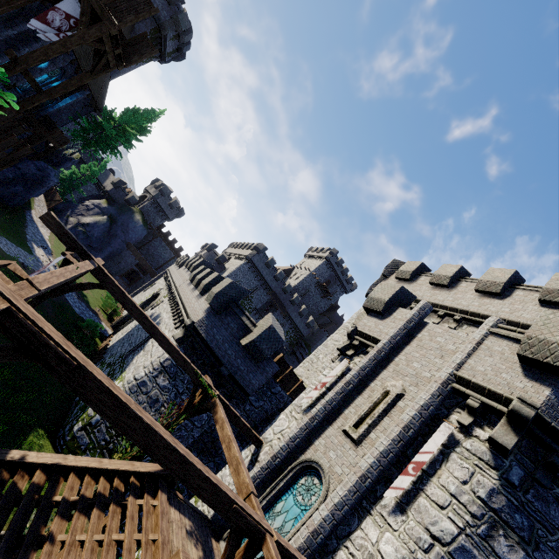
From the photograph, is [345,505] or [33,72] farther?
[33,72]

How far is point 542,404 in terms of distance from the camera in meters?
7.41

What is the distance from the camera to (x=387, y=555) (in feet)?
22.8

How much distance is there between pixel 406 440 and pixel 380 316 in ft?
20.0

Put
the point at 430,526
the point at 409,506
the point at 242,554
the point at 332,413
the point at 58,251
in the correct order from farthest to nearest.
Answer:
1. the point at 58,251
2. the point at 332,413
3. the point at 409,506
4. the point at 430,526
5. the point at 242,554

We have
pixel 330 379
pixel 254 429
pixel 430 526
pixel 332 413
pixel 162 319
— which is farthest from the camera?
pixel 162 319

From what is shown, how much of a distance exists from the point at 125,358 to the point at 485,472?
1917cm

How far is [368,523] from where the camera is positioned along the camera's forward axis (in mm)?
7684

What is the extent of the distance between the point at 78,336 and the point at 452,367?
78.1 ft

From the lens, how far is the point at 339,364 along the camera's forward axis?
42.1ft

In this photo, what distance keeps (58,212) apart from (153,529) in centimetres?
5241

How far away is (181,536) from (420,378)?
906cm

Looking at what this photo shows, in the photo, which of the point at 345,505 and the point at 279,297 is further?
the point at 279,297

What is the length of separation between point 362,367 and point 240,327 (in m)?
6.60

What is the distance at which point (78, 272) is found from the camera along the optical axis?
20.9 feet

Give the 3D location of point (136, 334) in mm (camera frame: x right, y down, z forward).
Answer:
(-11289, 4384, 22094)

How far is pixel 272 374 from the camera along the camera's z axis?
1521cm

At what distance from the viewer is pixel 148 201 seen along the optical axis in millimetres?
52562

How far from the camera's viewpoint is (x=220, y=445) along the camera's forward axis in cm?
1518

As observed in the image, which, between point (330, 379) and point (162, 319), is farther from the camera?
point (162, 319)

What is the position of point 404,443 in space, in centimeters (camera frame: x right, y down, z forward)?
(381, 498, 850)

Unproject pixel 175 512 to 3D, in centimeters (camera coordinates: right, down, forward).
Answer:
(-311, 700, 841)

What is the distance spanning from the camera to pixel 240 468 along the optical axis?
22.6 feet
